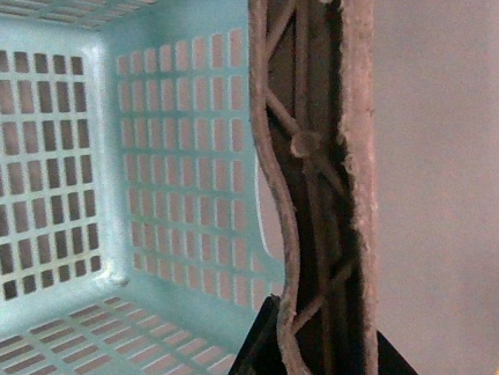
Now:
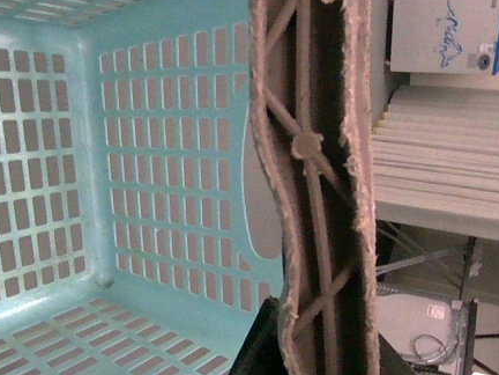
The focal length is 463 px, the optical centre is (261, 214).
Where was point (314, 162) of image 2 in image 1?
moved
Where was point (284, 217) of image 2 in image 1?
moved
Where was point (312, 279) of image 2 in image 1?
moved
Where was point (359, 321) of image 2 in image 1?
on the gripper
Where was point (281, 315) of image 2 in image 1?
on the gripper
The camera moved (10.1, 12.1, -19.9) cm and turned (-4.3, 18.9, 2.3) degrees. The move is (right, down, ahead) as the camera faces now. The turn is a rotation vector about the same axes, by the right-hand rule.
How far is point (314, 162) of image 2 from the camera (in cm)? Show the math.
Same point in image 1: it moved, so can't triangulate
Estimated depth ≈ 7.5 cm
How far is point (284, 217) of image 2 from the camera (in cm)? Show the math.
Same point in image 1: it moved, so can't triangulate
Estimated depth ≈ 7.4 cm
